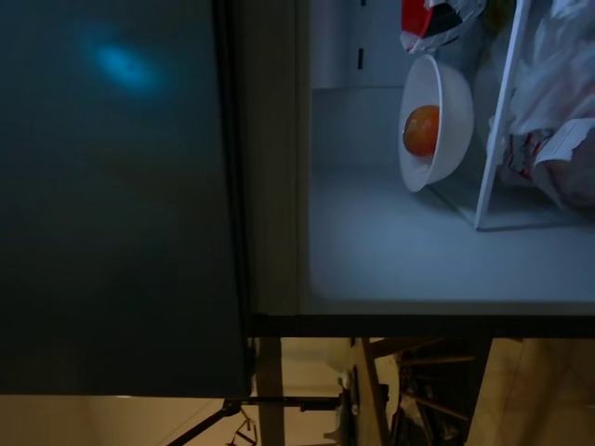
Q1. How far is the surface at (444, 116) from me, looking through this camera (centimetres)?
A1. 42.9 cm

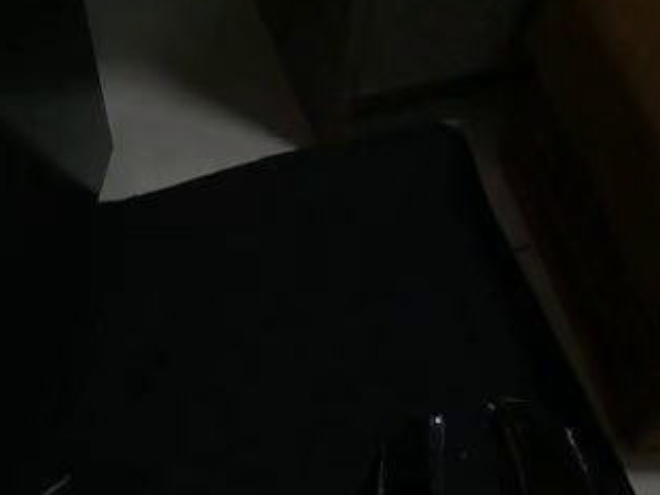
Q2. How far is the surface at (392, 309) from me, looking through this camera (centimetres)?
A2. 76.7 cm

